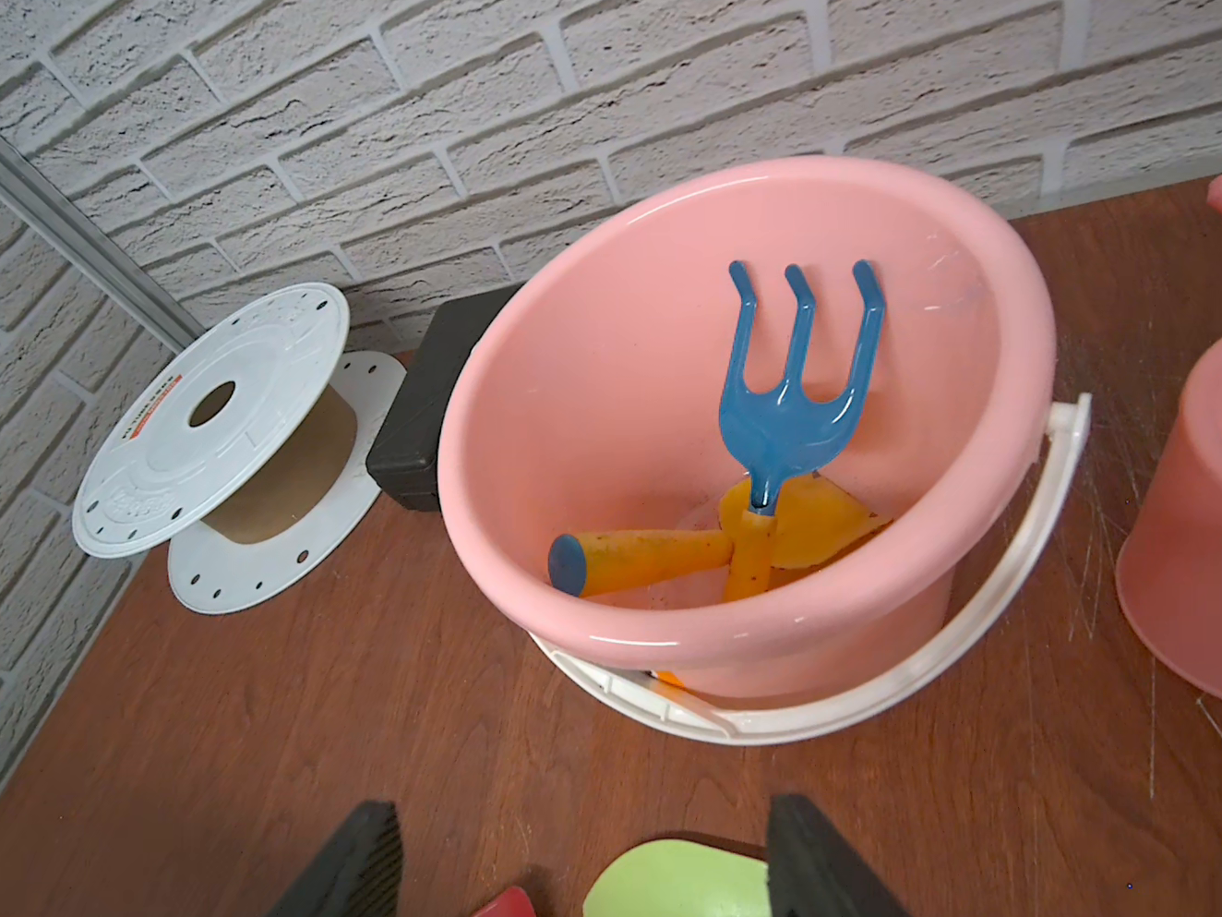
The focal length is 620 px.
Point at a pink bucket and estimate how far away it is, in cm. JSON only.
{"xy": [581, 427], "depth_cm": 31.6}
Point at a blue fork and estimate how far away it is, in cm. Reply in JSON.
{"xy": [784, 434], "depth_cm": 29.1}
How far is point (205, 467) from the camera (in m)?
0.531
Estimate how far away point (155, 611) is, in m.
0.614
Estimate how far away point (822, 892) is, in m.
0.079
